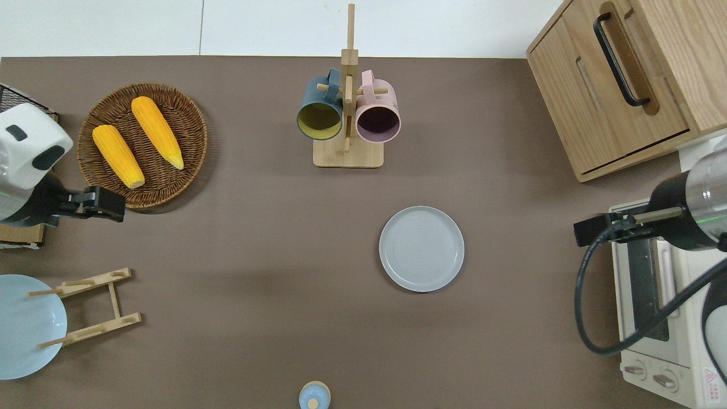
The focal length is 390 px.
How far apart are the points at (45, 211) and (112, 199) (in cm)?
7.6
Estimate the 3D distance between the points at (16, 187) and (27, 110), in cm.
8.3
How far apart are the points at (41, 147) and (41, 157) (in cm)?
1.0
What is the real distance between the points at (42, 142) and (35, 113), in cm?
3.8
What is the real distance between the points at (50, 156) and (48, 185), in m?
0.054
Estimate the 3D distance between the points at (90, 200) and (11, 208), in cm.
8.9
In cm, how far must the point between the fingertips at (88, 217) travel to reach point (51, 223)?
4.4
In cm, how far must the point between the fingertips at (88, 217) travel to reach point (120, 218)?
5.0
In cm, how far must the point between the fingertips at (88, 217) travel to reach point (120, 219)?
5.0
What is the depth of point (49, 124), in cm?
40.6
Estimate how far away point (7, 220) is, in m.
0.422
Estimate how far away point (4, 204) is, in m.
0.385
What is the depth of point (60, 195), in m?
0.459
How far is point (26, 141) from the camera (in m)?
0.393
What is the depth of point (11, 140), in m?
0.388
